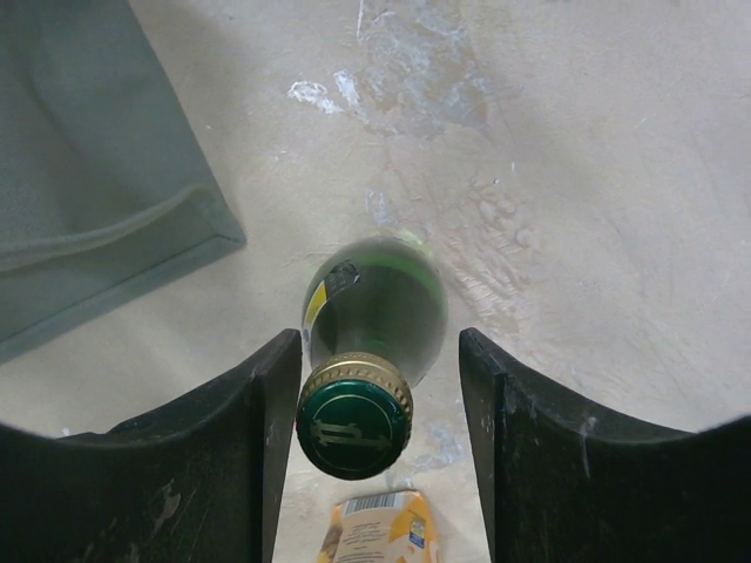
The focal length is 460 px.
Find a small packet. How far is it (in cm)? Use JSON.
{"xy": [381, 528], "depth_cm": 26.8}
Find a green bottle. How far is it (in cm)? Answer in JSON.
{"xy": [373, 311], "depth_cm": 15.2}
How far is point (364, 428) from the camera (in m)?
0.103
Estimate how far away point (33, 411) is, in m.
0.310
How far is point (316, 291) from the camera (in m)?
0.184
